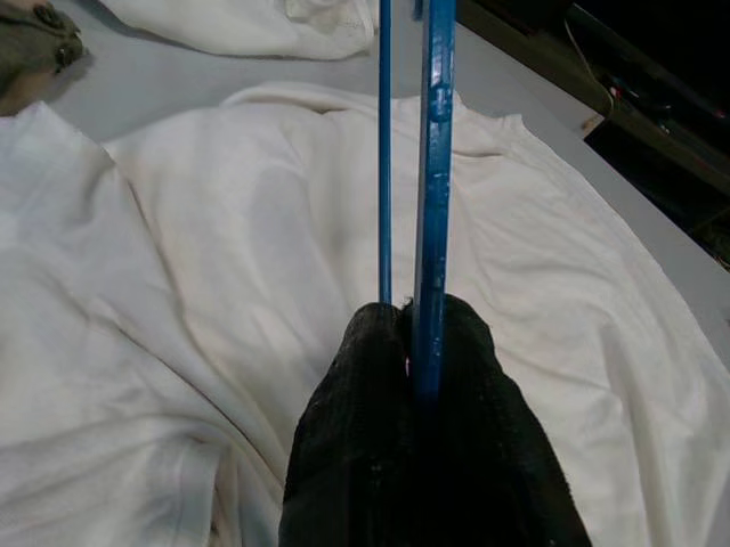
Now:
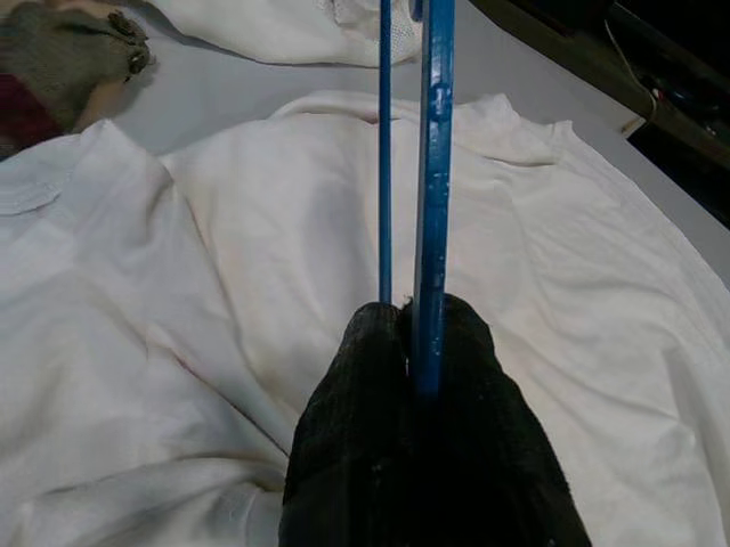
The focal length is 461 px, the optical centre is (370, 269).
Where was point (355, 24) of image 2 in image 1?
[306, 18]
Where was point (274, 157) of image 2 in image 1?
[221, 144]
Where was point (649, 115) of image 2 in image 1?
[607, 113]
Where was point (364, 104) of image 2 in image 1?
[313, 95]
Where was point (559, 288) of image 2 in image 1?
[501, 270]
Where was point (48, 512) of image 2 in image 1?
out of view
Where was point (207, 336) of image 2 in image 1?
[148, 309]
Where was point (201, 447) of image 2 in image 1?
[139, 410]
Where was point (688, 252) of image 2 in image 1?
[629, 239]
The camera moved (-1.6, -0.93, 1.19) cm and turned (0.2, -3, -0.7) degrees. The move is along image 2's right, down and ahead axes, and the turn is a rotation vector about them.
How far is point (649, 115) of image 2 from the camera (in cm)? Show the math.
In image 1: (607, 113)
Lens distortion: small
Corrected for the turn = (607, 113) rotated by (-0.2, 3, 0.7) degrees = (640, 113)
Shift in x = 640 − 649 = -9 px, too small to triangulate
Depth by eye ≈ 117.5 cm
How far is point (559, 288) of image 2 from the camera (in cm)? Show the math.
In image 1: (501, 270)
Lens distortion: small
Corrected for the turn = (501, 270) rotated by (-0.2, 3, 0.7) degrees = (527, 273)
Shift in x = 527 − 559 = -32 px
Pixels from centre = 527 − 370 = 157 px
Depth = (focal length × move right − pixels from centre × move ahead) / shift = (461 × (-1.6) − 157 × 1.19) / (-32) = (-737.6 − 186.83) / (-32) = -924.43 / (-32) = 28.9 cm
